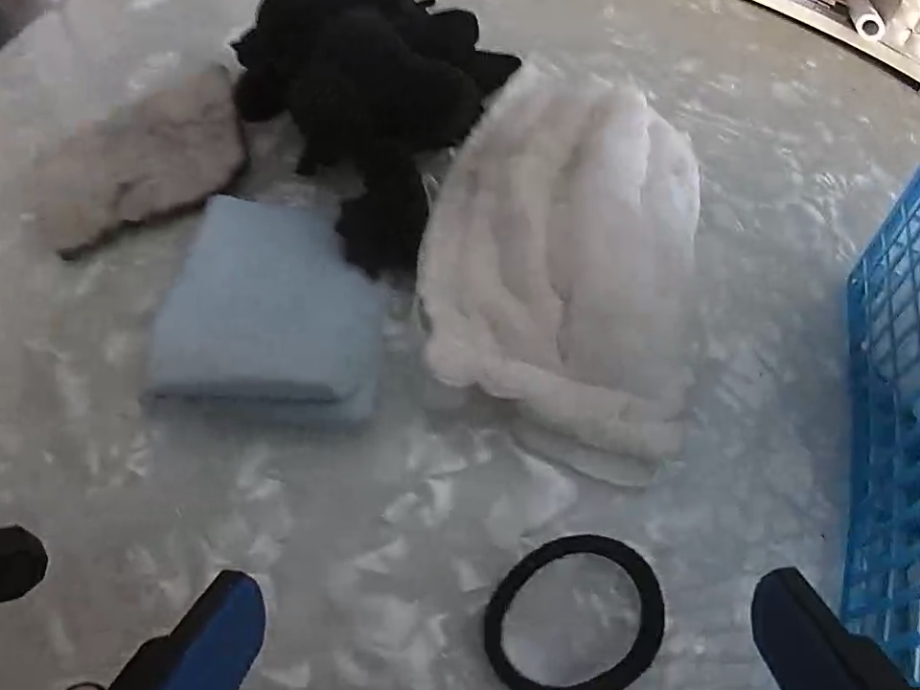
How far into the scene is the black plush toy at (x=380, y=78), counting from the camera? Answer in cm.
It's about 16.6 centimeters away.
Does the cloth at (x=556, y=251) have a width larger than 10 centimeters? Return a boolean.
False
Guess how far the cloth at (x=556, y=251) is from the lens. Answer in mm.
Somewhere near 165 millimeters.
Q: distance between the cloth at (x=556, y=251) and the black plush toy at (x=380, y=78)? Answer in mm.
They're about 83 millimeters apart.
